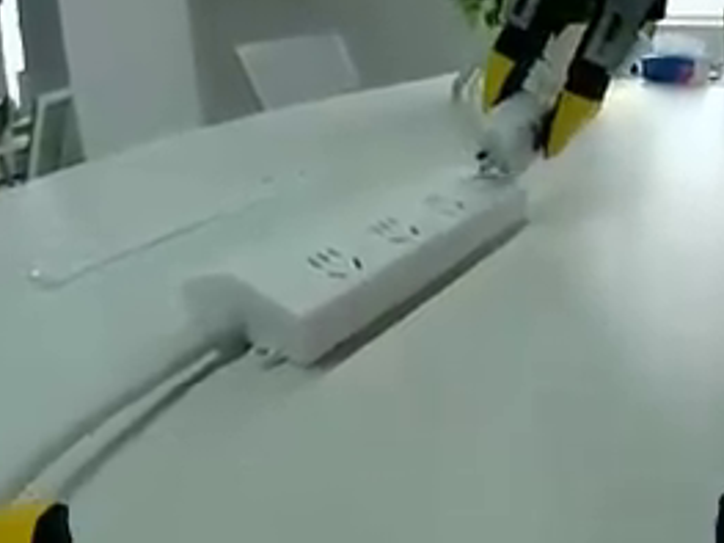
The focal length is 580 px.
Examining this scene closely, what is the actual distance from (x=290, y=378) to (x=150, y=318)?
0.369 feet

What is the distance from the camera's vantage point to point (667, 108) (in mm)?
744

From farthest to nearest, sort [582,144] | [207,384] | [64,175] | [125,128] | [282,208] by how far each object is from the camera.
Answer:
1. [125,128]
2. [64,175]
3. [582,144]
4. [282,208]
5. [207,384]

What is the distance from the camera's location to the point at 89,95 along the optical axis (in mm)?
2352

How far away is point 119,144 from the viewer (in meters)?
2.52

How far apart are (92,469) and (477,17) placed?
103.9 centimetres

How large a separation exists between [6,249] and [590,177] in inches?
20.70

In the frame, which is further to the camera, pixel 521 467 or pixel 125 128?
pixel 125 128

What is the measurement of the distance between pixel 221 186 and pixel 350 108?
1.757ft

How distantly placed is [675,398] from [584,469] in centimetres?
5.0

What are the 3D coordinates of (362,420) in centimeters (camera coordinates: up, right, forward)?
(-5.2, 0.0, 20.0)

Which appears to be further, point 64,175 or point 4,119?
point 4,119

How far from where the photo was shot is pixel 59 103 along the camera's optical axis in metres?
1.56

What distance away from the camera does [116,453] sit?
193mm

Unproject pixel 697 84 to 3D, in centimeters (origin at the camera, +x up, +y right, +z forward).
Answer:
(38.6, 70.7, 103.2)

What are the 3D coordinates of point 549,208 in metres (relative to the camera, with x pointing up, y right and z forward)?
(0.043, 0.130, 0.390)

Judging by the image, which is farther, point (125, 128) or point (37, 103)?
point (125, 128)

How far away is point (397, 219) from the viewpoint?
308mm

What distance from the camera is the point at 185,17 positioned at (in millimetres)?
2599

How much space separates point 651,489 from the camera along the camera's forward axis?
14.5 cm

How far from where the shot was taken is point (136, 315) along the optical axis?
307mm

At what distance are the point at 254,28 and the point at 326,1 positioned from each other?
2.030 ft

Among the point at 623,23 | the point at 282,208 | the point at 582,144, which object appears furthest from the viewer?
the point at 582,144
